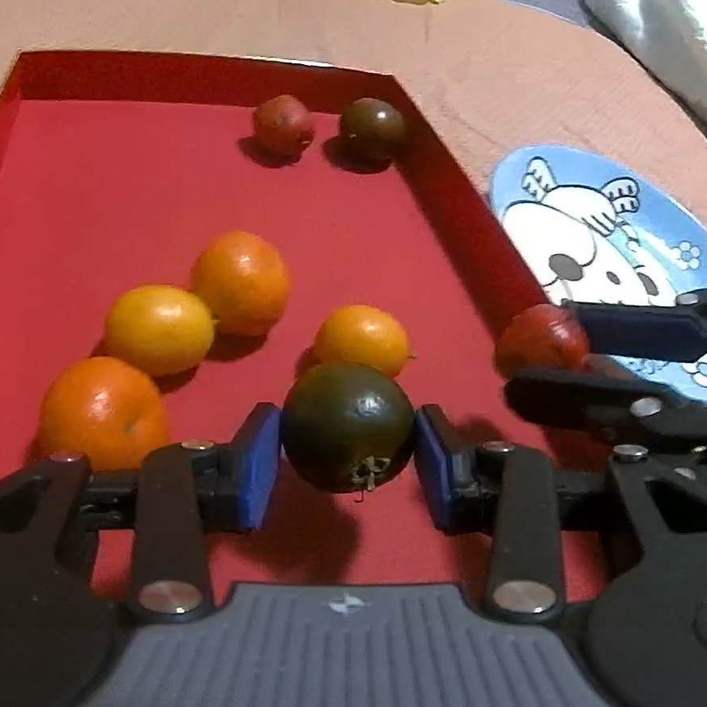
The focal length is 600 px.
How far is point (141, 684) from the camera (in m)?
0.045
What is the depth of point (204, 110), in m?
0.342
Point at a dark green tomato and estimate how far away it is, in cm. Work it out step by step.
Location: (349, 429)
Edges: (347, 363), (347, 492)
Span in pixels = 492 - 363 = 129 px
Actual span ≈ 3.2 cm
Depth = focal length × actual span / span in pixels = 600 × 3.2 / 129 = 14.9 cm
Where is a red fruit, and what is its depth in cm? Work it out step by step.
Location: (282, 123)
Edges: (262, 103), (304, 150)
Span in pixels = √((304 - 262)² + (150 - 103)²) = 63 px
Actual span ≈ 3.5 cm
Depth = focal length × actual span / span in pixels = 600 × 3.5 / 63 = 33.3 cm
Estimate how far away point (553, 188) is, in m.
0.370
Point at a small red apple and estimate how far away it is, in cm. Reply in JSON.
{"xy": [538, 341], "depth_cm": 18.3}
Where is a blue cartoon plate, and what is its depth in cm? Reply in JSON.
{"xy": [606, 232], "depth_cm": 37.0}
